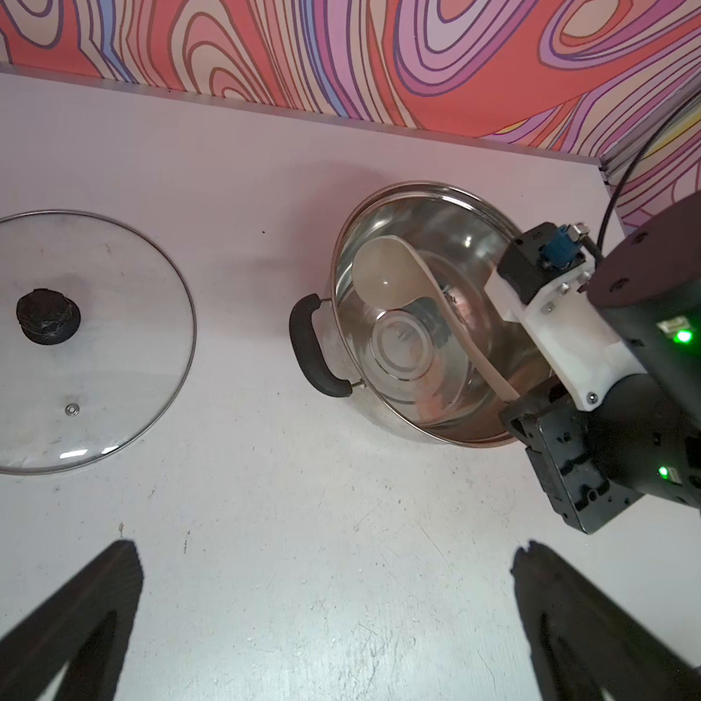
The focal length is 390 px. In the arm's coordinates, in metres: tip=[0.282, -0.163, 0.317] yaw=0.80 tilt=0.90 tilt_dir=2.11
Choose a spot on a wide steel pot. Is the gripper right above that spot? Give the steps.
Wide steel pot: pixel (403, 190)
Going straight down, the gripper lands at: (232, 528)
Offset right in the image ≈ 0.136 m
Offset up in the image ≈ 0.299 m
Image right, in the arm's axes = (cos(yaw), sin(yaw)) = (cos(0.80), sin(0.80)) = (0.697, 0.717)
Image up, in the arm's axes = (-sin(yaw), cos(yaw)) = (-0.717, 0.697)
Move = offset right · image right + offset up · image up = 0.136 · (0.697, 0.717) + 0.299 · (-0.717, 0.697) = (-0.120, 0.306) m
Goal = tip + move = (0.282, -0.163) + (-0.120, 0.306) = (0.162, 0.143) m
Length of the move = √((-0.120)² + 0.306²) = 0.329 m
Lined up (within 0.02 m)? 0.329 ≥ 0.02, so no
